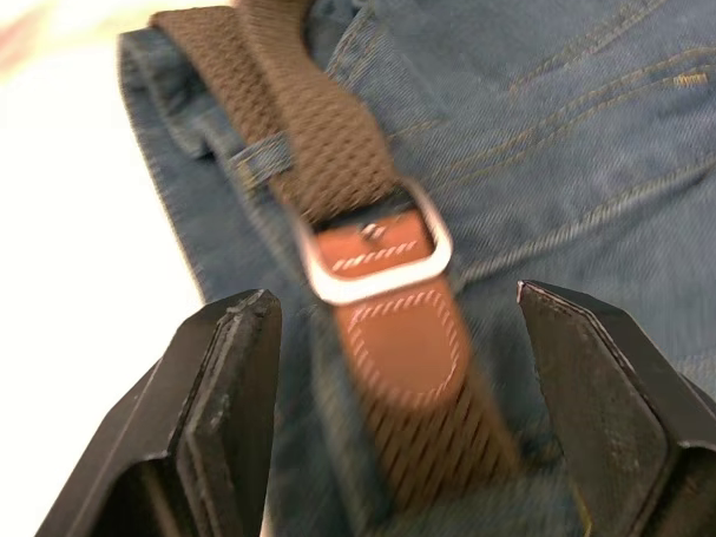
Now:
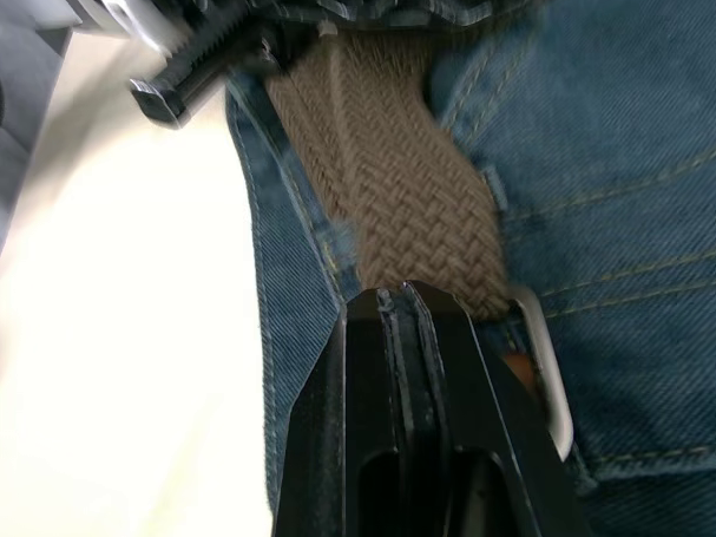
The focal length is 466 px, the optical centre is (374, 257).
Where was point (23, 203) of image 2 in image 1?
out of view
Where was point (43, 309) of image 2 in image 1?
out of view
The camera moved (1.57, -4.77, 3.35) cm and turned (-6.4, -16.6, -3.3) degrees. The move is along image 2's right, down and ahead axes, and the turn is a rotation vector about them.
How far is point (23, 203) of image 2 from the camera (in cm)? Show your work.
In image 1: out of view, so can't triangulate
Depth ≈ 27.1 cm
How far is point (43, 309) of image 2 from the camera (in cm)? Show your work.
In image 1: out of view, so can't triangulate
Depth ≈ 22.2 cm
